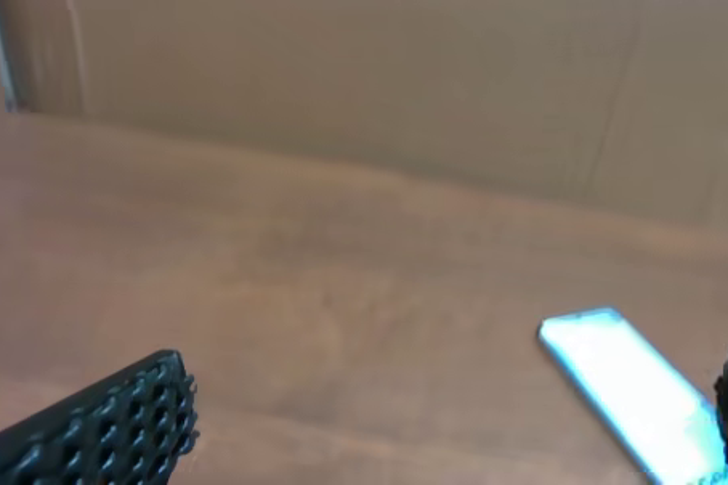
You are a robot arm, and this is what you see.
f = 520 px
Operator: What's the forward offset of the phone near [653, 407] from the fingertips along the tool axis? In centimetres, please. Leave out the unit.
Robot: 17.6
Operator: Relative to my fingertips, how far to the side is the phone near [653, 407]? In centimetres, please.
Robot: right 14.0
